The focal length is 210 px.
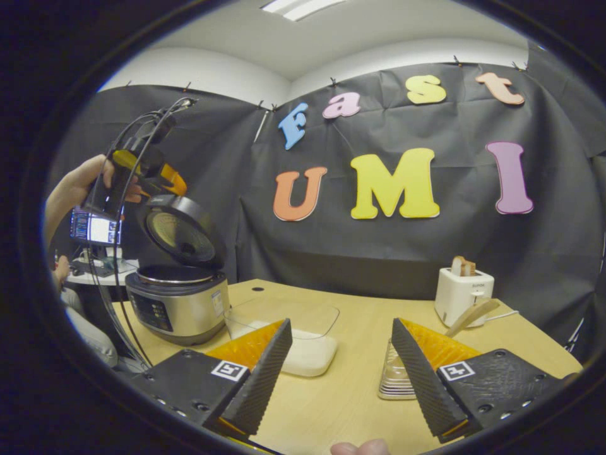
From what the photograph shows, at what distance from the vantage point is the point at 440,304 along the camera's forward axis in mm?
481

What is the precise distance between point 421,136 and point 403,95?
32.6 cm

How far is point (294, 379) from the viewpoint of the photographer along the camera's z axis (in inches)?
10.15

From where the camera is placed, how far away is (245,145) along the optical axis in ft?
4.363

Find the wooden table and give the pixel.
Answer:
[342, 404]

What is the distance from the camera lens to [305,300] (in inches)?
29.13

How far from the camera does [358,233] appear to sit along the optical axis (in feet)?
2.678

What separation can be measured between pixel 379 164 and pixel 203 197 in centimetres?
99.0

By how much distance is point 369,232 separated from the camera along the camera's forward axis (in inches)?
30.92

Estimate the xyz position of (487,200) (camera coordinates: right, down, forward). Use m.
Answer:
(0.602, -0.128, 0.489)

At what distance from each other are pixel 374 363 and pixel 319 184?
0.871 m

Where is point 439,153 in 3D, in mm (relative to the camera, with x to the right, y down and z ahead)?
(493, -339, 620)

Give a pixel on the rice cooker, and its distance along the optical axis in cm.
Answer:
(178, 303), 31.1 cm

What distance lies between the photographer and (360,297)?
755 mm

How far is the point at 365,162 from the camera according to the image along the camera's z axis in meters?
0.836

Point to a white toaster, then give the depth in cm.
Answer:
(462,294), 37.9 cm

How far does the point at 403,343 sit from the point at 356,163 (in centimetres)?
88.4

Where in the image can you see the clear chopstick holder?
(396, 379)

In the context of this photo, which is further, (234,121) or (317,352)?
(234,121)

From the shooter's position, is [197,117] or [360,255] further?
[197,117]
